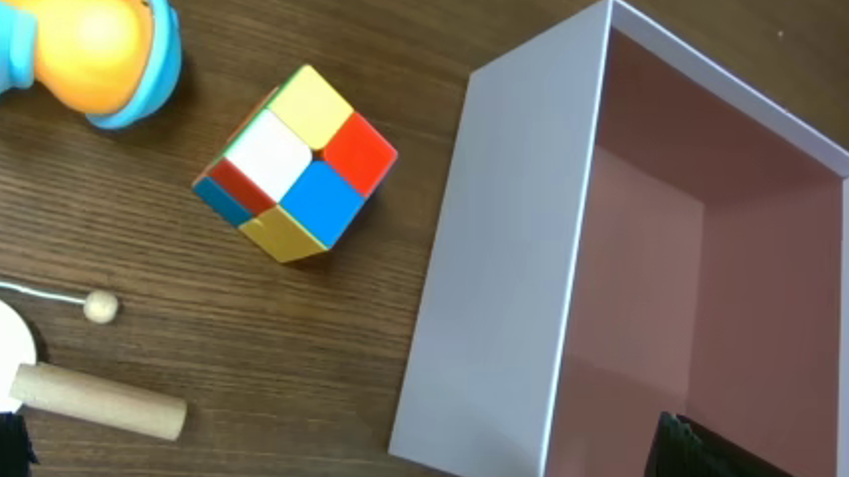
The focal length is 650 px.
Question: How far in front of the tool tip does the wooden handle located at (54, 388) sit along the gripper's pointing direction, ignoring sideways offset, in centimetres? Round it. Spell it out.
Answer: Ten centimetres

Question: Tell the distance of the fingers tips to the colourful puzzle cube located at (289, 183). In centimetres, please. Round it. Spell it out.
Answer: Fourteen centimetres

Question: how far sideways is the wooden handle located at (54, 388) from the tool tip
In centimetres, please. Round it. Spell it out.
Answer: Ten centimetres left

